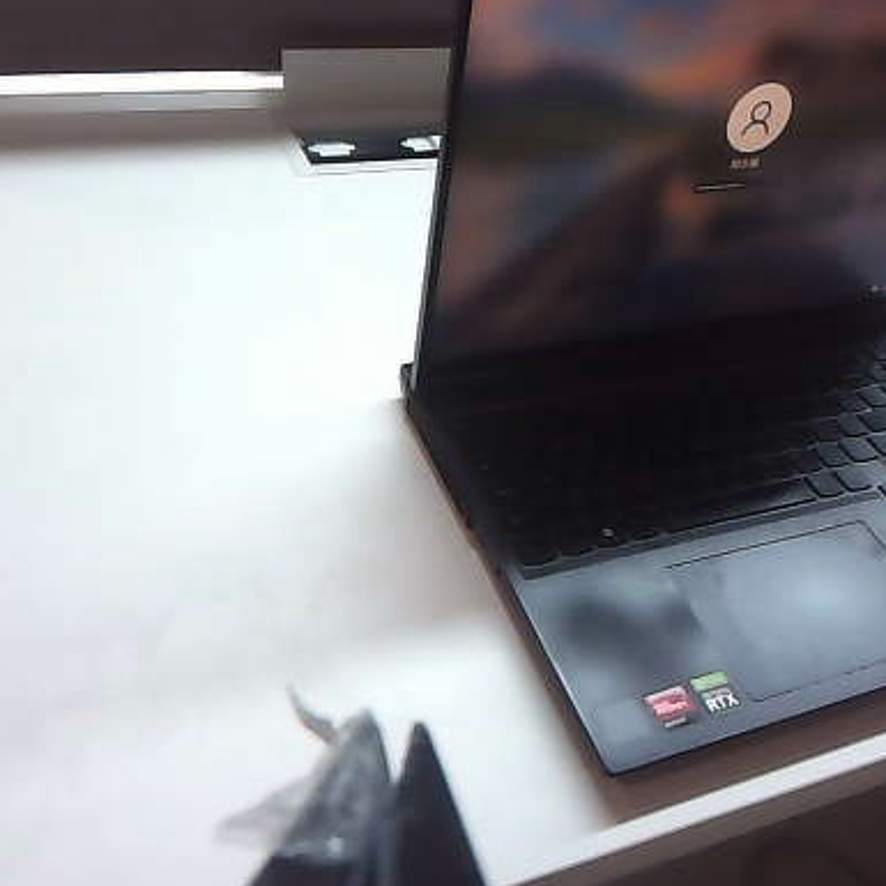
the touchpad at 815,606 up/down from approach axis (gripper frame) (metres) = 0.269 down
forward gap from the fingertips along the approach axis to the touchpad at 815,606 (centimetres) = 31.0
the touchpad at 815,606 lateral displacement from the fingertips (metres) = 0.160 right
